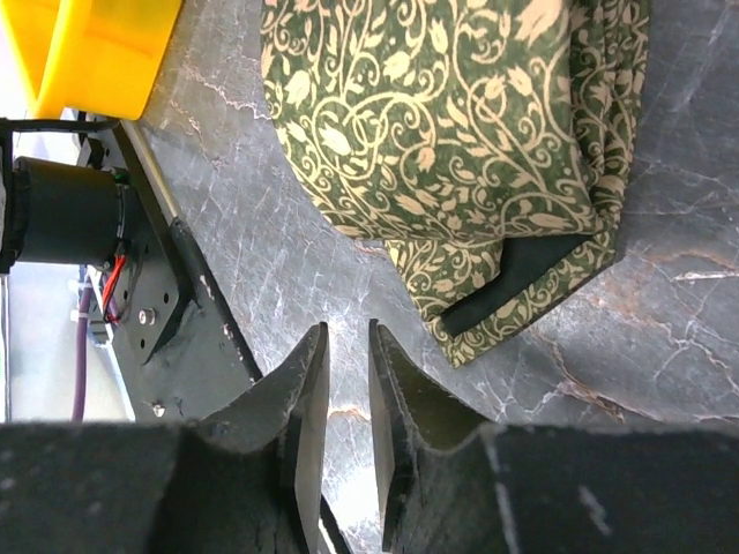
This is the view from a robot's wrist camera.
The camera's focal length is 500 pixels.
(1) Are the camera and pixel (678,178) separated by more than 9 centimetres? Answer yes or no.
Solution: yes
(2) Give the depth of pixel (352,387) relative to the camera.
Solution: The depth is 19.1 centimetres.
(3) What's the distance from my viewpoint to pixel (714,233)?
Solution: Estimated at 11.6 centimetres.
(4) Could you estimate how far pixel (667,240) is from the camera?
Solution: The camera is 12.2 centimetres from pixel (667,240).
